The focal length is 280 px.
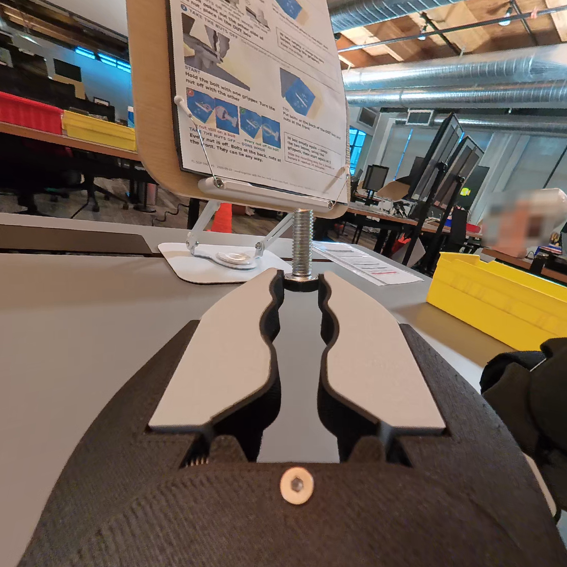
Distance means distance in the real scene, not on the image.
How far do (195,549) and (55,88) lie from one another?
9.172ft

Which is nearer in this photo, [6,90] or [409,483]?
[409,483]

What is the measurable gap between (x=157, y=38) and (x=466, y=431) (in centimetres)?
42.6

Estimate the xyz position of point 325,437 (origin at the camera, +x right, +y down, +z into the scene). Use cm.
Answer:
(3.3, 11.8, 20.7)

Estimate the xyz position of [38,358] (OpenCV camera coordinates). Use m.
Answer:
(-0.184, 0.058, 0.225)

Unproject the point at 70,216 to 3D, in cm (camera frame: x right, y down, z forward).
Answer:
(-192.0, -59.4, 273.2)

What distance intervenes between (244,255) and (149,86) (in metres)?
0.276

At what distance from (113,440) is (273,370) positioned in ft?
0.126

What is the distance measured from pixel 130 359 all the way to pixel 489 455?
0.840 feet

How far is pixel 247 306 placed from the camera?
10.3 cm

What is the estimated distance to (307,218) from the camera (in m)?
0.126

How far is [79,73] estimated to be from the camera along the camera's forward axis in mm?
3474

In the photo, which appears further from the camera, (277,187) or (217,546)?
(277,187)

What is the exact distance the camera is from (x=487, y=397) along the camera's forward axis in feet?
0.401

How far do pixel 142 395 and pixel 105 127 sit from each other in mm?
1742

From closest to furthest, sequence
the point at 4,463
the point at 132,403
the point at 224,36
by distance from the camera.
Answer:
the point at 132,403 → the point at 4,463 → the point at 224,36

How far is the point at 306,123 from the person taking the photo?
43.1cm

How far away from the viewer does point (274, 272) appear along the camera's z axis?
0.124 meters

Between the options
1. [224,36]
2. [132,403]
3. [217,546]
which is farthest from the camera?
[224,36]

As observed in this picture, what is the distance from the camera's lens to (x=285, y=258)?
24.44 inches

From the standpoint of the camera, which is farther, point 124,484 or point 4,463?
point 4,463

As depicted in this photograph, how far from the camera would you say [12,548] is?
0.410 feet

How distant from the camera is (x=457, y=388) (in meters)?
0.068
